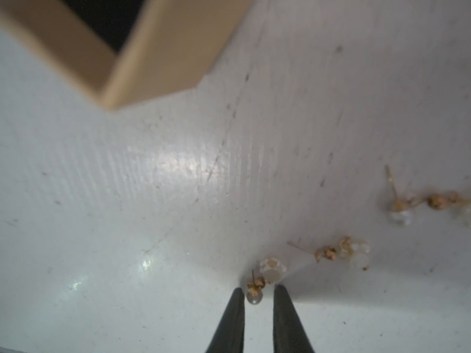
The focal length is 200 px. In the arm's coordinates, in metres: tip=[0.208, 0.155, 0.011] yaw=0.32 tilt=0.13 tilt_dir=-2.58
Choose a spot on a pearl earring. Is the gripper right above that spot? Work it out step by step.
Pearl earring: pixel (254, 295)
Going straight down, the gripper lands at: (250, 295)
Error right in the image ≈ 0.003 m
Error up in the image ≈ 0.002 m
Image right, in the arm's axes = (cos(yaw), sin(yaw)) = (cos(0.32), sin(0.32)) = (0.949, 0.315)
Image up, in the arm's axes = (-sin(yaw), cos(yaw)) = (-0.315, 0.949)
Move = error right · image right + error up · image up = 0.003 · (0.949, 0.315) + 0.002 · (-0.315, 0.949) = (0.002, 0.003) m
New position = tip + move = (0.208, 0.155) + (0.002, 0.003) = (0.210, 0.158) m
Length of the move = √(0.002² + 0.003²) = 0.004 m
Lined up (within 0.02 m)? 0.004 < 0.02, so yes
